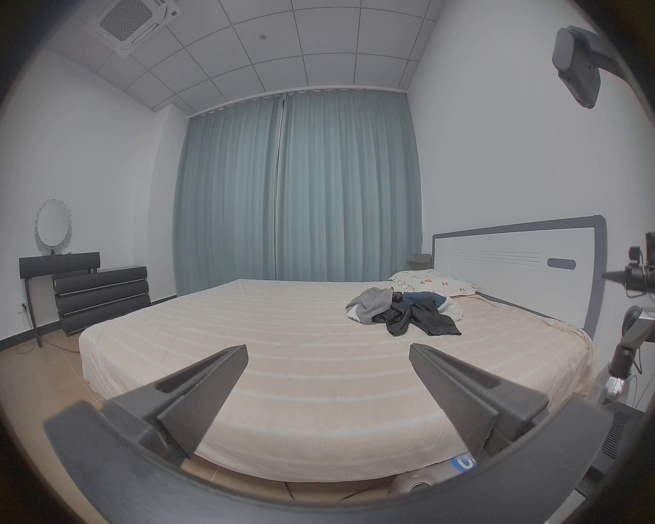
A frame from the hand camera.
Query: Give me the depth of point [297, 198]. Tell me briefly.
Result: About 1.91 meters from the camera.
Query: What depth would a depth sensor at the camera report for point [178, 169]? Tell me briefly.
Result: Around 1.96 meters.
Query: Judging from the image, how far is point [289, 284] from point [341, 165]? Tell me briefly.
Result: Around 1.42 meters, point to point.
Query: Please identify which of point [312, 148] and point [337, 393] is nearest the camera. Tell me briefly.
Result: point [337, 393]
